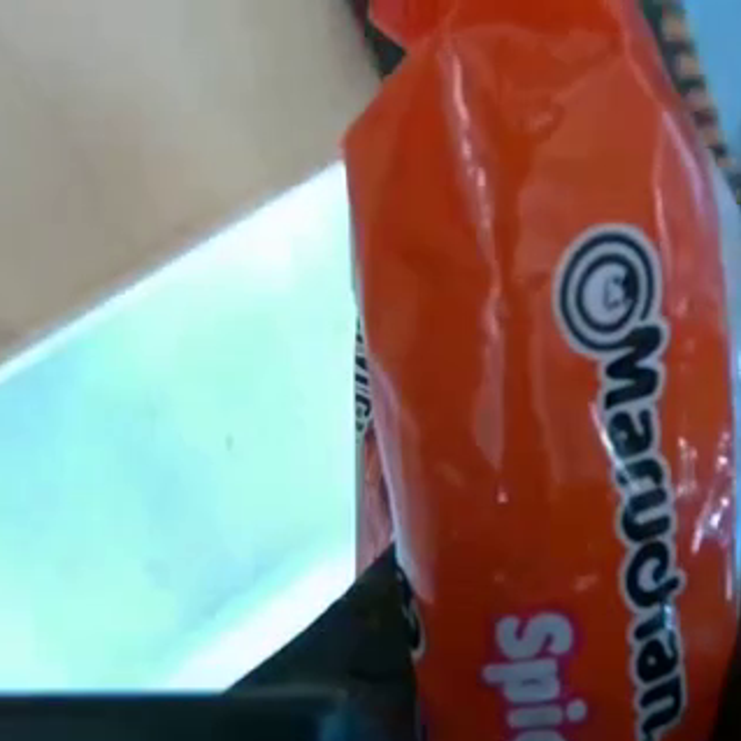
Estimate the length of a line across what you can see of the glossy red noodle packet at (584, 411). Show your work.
Physical size: about 3.2 cm
Opposite edges: (374, 434), (732, 396)
Size in pixels = sqrt((732 - 374)^2 + (434 - 396)^2) = 360 px
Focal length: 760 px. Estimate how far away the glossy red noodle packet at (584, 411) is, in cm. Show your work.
Distance = focal length * physical size / size in pixels = 760 * 3.2 / 360 = 6.8 cm
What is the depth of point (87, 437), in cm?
24.7
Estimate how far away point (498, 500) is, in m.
0.064
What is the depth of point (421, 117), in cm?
6.1
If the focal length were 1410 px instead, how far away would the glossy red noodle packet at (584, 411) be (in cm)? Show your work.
Distance = focal length * physical size / size in pixels = 1410 * 3.2 / 360 = 12.5 cm
